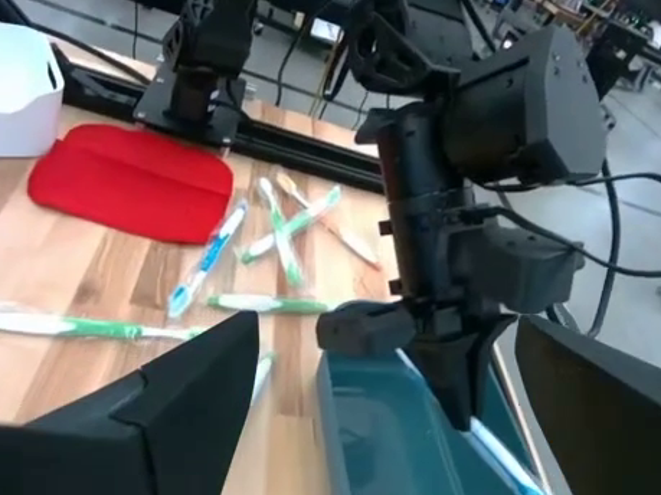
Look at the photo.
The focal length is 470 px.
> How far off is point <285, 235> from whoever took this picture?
approximately 535mm
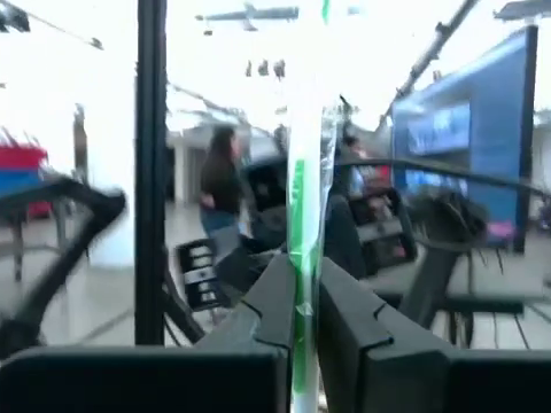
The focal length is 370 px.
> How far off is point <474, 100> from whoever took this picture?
approximately 832mm
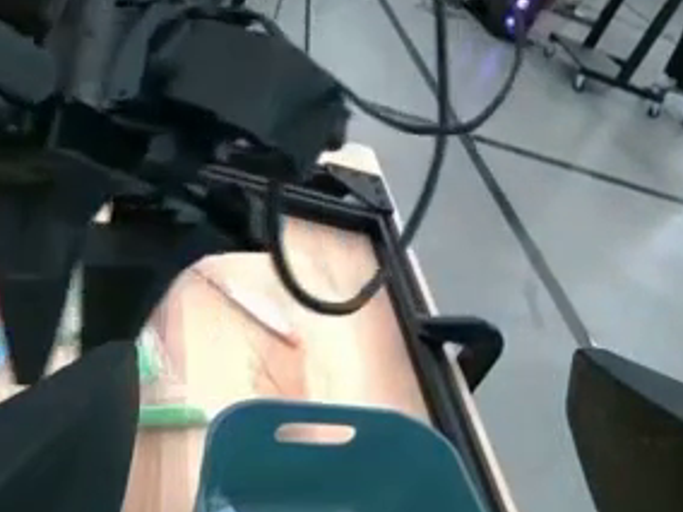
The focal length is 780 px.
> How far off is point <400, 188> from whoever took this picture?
approximately 2799mm
